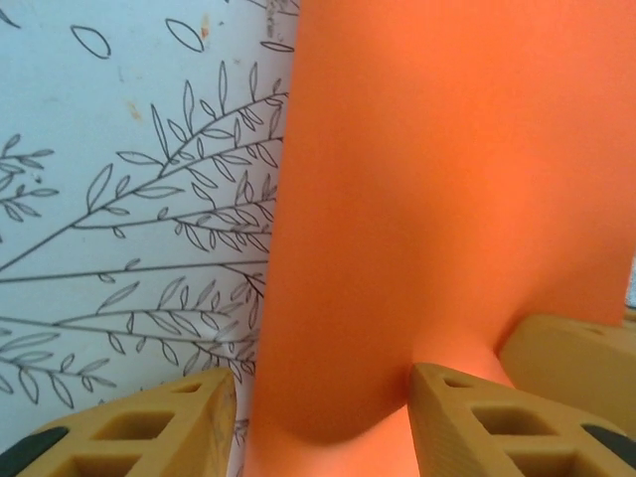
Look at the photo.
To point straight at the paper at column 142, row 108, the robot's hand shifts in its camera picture up.
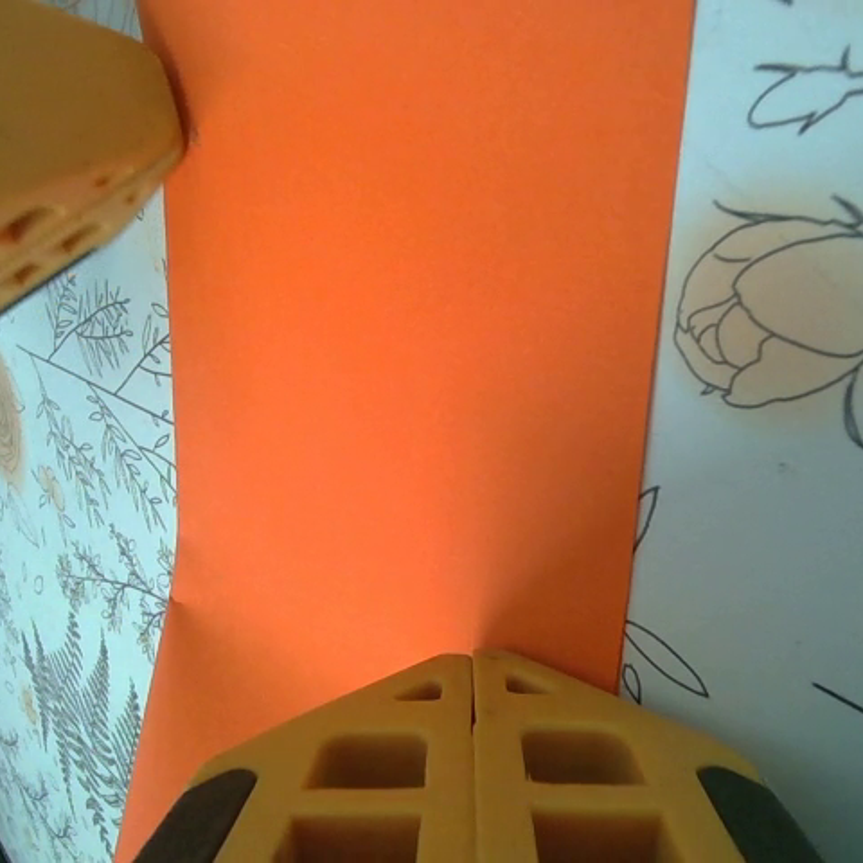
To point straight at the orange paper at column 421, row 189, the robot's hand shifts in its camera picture up.
